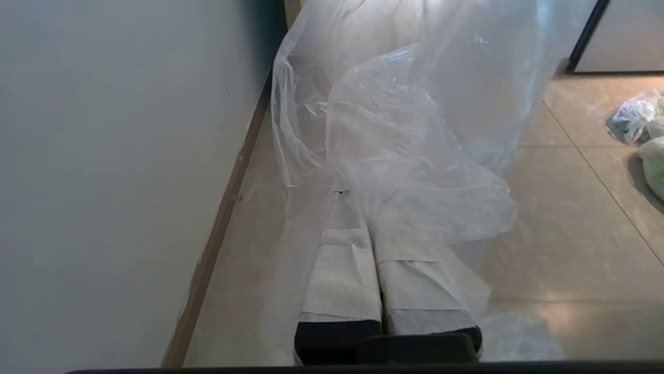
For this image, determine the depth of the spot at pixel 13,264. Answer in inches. The spot at pixel 13,264 sits about 14.7 inches away.
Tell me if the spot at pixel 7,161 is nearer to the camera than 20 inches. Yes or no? Yes.
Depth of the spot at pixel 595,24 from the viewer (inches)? Around 56.1 inches.
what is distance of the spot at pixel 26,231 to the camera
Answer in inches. That's 15.2 inches.
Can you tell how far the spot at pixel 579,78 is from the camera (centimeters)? Approximately 156.9 centimeters.
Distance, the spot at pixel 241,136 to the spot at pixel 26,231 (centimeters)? It's about 82.0 centimeters.
